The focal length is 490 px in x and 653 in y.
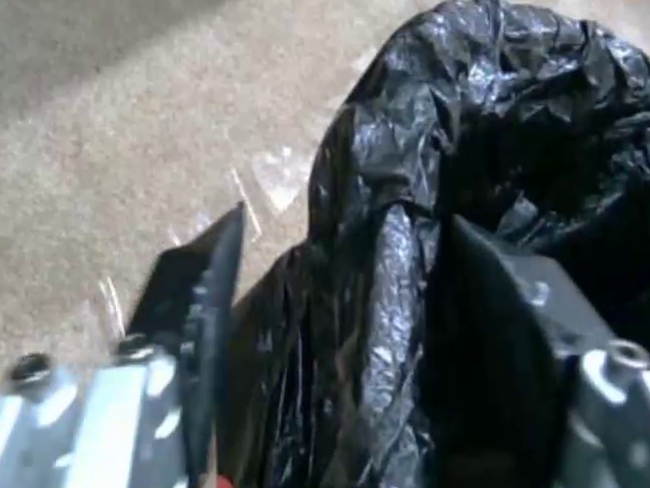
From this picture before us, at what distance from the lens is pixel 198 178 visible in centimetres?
44.5

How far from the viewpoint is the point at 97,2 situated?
461 millimetres

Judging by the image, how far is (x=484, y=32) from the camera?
162mm

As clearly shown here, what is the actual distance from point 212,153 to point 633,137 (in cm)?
35.6

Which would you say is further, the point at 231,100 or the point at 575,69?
the point at 231,100

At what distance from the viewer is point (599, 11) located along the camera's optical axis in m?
1.063

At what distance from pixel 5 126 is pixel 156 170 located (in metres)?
0.120

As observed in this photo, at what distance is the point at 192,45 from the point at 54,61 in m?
0.131

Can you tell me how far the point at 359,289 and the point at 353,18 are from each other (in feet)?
1.845

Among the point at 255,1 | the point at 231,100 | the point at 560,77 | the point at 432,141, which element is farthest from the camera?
the point at 255,1

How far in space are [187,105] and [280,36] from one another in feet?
0.474

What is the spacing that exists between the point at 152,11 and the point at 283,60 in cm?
14.2

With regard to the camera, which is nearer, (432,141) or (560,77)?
(432,141)

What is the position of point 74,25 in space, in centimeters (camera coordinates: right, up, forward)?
(-23.2, 15.2, 44.0)

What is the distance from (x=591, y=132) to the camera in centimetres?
18.7

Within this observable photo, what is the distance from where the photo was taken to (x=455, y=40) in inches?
6.09

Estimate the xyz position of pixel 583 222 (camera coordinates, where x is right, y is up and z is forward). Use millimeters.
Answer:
(99, 6, 190)

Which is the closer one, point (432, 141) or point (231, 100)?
point (432, 141)

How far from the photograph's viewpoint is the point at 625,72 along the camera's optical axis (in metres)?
0.185

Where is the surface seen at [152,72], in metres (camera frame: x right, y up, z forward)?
(-0.166, 0.124, 0.462)

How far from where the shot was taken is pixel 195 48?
19.50 inches

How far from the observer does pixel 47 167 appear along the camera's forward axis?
0.385 metres

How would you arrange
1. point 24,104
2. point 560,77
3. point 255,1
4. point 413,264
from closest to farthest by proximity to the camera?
point 413,264
point 560,77
point 24,104
point 255,1
